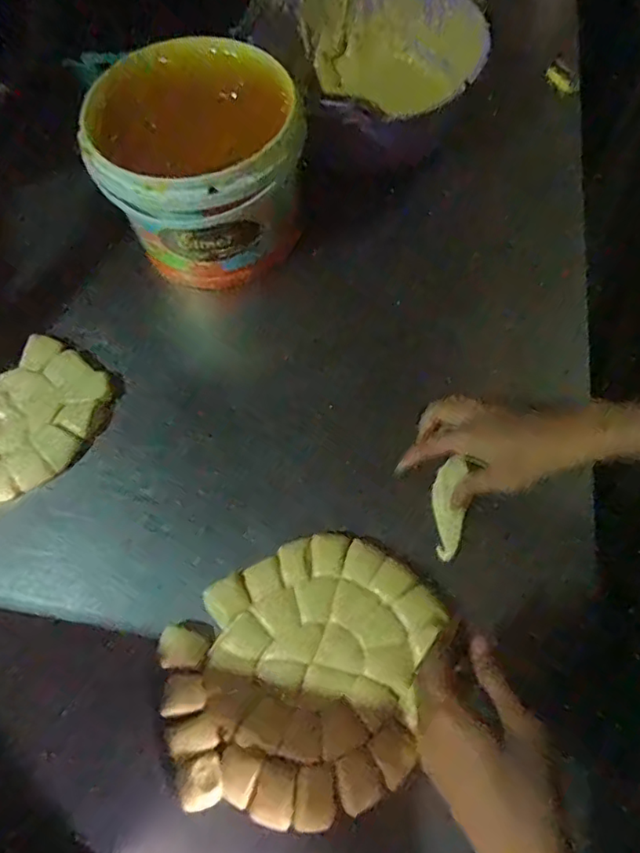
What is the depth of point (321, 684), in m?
0.478
